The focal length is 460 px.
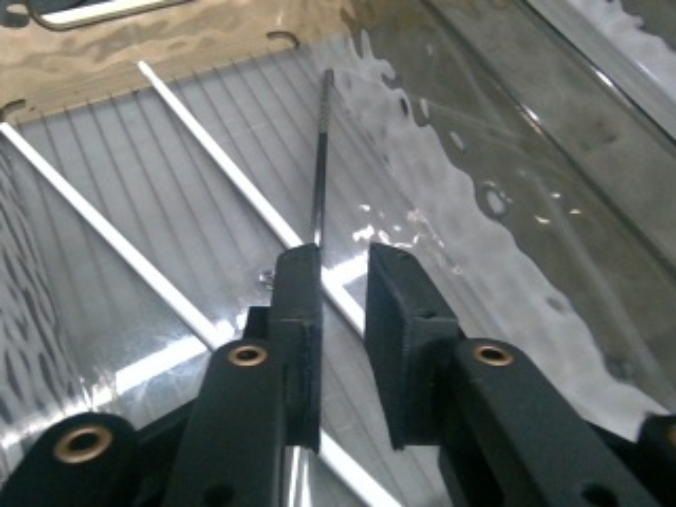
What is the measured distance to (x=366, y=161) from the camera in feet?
0.704

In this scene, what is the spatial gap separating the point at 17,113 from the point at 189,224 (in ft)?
0.318

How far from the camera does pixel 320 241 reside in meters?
0.191

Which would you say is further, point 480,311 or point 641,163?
point 480,311

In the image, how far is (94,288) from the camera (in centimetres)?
16.5

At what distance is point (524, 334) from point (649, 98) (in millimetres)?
185

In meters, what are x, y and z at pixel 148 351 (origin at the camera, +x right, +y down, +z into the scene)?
(-0.068, 0.035, 0.159)

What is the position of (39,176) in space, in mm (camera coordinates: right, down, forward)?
(-124, -32, 181)

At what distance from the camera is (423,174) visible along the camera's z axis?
0.210 metres

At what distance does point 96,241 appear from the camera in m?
0.173

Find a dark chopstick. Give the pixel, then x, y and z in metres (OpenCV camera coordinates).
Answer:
(320,159), at (-0.009, -0.043, 0.211)

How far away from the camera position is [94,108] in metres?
0.202

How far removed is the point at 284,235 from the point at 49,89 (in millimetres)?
128

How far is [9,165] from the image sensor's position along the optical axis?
0.589 feet

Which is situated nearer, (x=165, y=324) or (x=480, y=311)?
(x=165, y=324)

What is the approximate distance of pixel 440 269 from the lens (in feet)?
0.644

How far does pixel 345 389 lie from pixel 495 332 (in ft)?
0.214

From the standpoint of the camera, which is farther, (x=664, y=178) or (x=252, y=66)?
(x=252, y=66)
